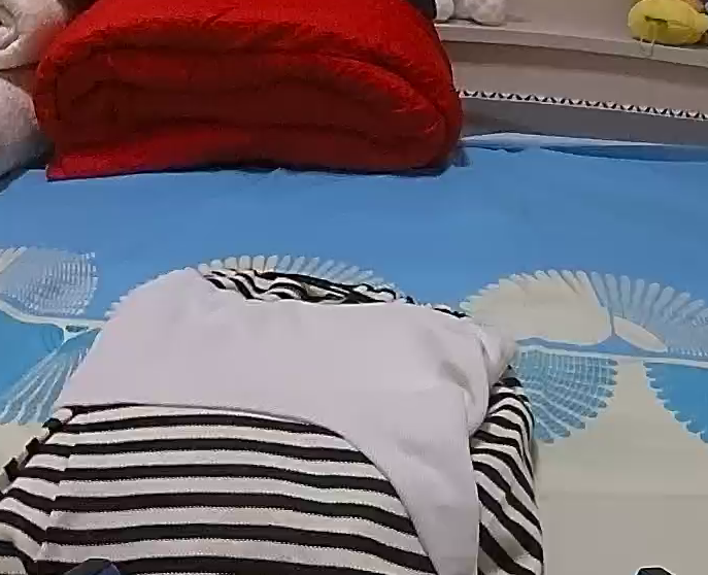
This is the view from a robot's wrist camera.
Report the depth value at the red blanket located at <250, 79>. A rough figure will do. Tell me briefly.
Close to 97 centimetres.

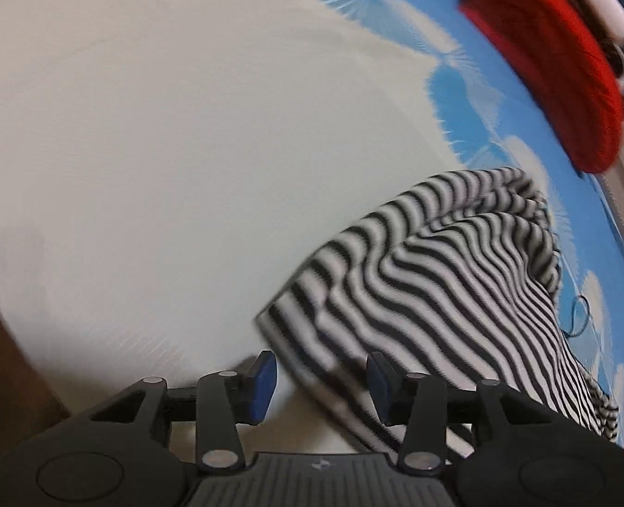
Report the depth value at the bedspread located at <125, 152>. A rough figure will do. Tell me briefly.
Close to 19 centimetres.

